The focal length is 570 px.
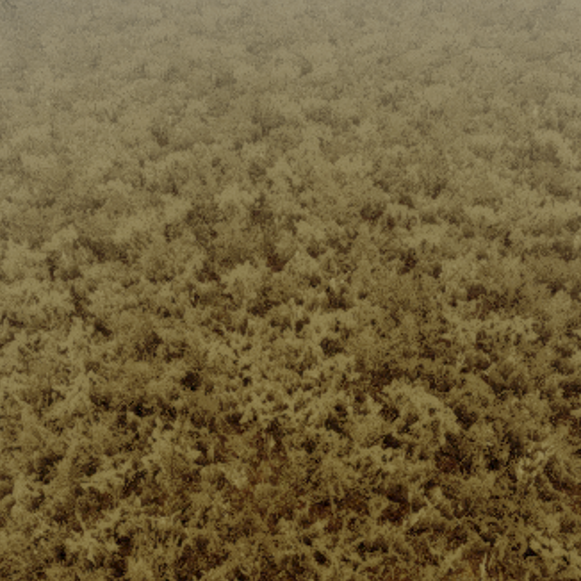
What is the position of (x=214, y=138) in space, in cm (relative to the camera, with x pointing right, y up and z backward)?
(-143, 286, -1042)

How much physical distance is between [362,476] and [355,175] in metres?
5.05

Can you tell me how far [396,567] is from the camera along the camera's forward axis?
5392 millimetres

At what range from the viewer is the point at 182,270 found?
26.1ft

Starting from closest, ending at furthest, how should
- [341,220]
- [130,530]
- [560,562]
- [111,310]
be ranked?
1. [560,562]
2. [130,530]
3. [111,310]
4. [341,220]

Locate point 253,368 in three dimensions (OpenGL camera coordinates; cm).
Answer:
(-43, -87, -660)

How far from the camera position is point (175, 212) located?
27.6 feet

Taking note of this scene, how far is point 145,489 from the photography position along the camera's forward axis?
5915mm

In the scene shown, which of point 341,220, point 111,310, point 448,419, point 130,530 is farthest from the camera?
point 341,220

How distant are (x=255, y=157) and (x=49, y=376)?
501 centimetres

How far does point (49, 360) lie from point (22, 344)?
0.37 meters

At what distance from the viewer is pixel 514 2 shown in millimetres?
14118

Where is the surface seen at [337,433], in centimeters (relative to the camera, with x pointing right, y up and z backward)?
(46, -143, -586)

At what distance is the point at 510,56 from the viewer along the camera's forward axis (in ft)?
40.0

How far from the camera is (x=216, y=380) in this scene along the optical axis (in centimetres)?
650

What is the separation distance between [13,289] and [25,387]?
1705 millimetres

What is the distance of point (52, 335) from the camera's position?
7166 mm

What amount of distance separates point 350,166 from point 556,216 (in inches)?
121

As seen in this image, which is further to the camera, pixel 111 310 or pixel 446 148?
pixel 446 148

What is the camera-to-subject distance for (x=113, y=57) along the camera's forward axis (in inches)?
494

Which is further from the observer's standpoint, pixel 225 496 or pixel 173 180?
pixel 173 180

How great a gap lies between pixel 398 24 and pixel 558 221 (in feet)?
28.2

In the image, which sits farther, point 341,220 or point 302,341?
point 341,220
